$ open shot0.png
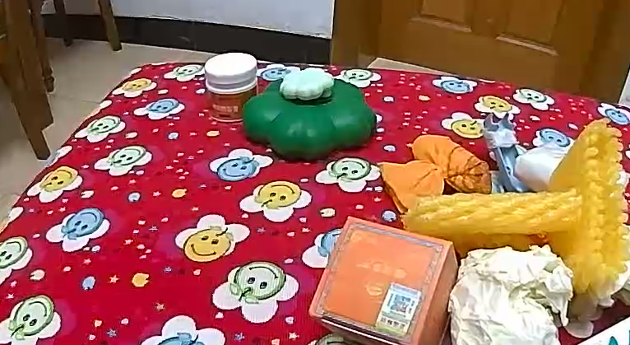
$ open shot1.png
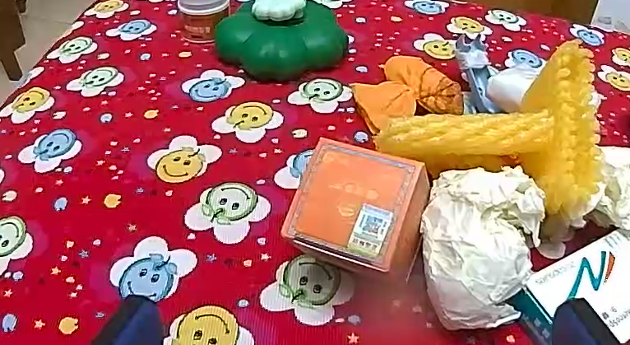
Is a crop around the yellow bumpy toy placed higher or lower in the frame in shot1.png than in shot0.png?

Higher.

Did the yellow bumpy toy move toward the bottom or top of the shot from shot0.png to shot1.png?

Top.

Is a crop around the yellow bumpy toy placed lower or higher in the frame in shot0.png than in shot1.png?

Lower.

